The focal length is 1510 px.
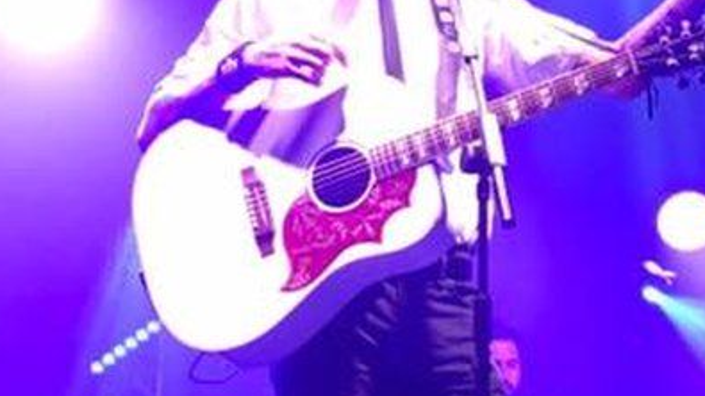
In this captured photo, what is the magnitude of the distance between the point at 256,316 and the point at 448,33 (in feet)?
2.72

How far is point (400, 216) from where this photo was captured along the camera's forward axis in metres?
3.50

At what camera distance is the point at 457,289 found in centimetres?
351

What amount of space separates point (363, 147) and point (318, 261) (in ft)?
1.01

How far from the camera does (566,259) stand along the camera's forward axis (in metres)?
11.7

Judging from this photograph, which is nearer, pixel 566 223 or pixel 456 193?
pixel 456 193

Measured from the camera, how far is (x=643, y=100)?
34.1 feet

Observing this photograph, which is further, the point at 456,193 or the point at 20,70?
the point at 20,70

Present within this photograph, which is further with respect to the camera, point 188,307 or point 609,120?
point 609,120

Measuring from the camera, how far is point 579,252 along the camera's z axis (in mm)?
11707

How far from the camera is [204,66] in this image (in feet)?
12.4

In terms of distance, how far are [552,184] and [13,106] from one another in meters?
4.41

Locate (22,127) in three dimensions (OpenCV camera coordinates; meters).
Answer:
(-2.67, -0.57, 12.60)

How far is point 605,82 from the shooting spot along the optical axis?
3766 millimetres

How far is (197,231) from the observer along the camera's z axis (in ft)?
12.1

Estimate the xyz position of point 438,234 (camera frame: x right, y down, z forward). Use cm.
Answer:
(20, 8, 350)

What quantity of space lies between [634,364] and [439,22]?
8000mm

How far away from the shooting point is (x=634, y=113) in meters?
11.3

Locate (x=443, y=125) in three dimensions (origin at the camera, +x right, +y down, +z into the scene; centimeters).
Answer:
(22, -17, 362)

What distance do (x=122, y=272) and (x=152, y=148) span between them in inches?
312

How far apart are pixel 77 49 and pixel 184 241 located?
883 cm
